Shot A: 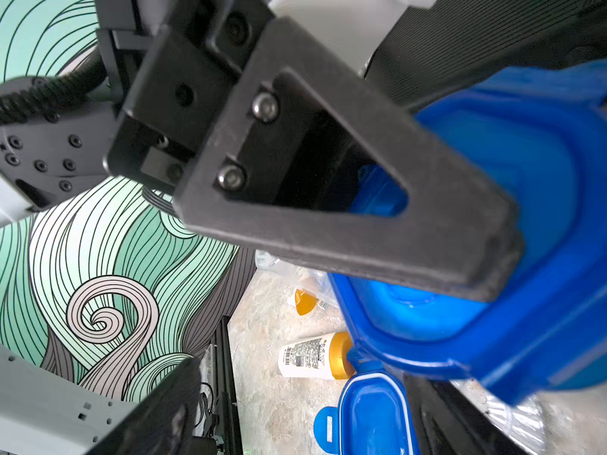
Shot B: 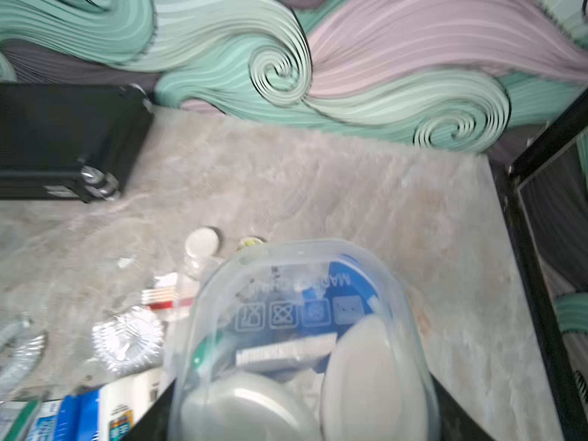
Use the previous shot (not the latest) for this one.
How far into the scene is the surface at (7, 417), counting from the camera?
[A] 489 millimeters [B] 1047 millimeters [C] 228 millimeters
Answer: C
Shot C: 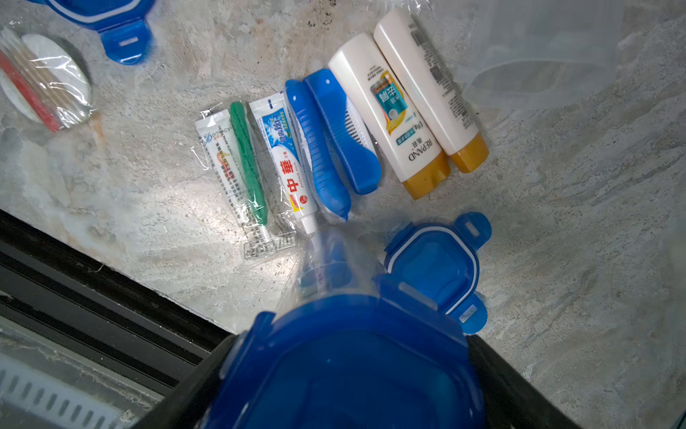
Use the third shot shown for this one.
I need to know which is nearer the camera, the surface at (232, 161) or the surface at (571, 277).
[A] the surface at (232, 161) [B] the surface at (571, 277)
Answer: A
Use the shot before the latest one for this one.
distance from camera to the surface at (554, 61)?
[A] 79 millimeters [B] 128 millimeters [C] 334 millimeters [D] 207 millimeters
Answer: C
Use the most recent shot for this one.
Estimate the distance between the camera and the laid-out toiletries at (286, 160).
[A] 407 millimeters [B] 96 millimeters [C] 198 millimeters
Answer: C
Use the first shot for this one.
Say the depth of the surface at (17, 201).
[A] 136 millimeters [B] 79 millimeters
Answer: A
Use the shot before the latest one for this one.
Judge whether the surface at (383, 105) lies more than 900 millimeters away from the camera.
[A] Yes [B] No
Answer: B
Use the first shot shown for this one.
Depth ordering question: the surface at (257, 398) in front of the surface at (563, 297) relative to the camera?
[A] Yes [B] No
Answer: B
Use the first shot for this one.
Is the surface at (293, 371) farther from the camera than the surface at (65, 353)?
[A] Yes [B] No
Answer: B
